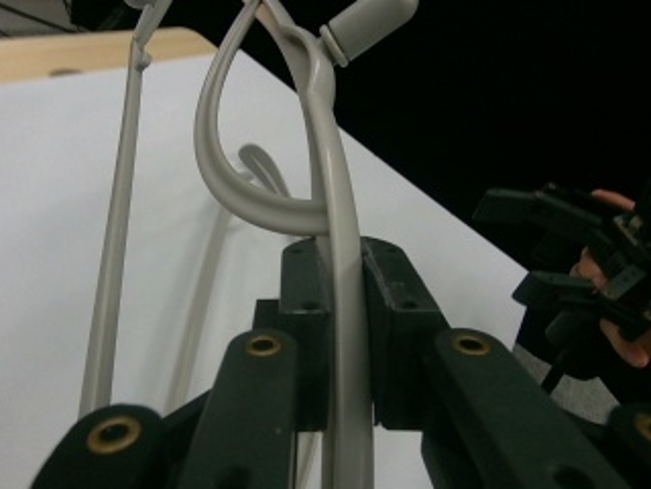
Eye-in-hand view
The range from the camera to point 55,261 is 11.3 in.
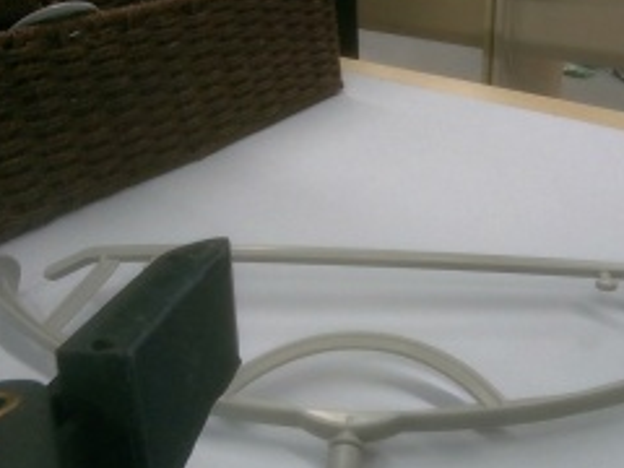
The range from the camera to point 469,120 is 18.9 in.
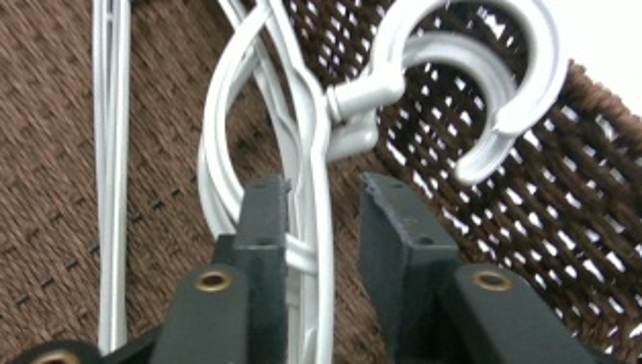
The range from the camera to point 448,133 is 8.6 in.
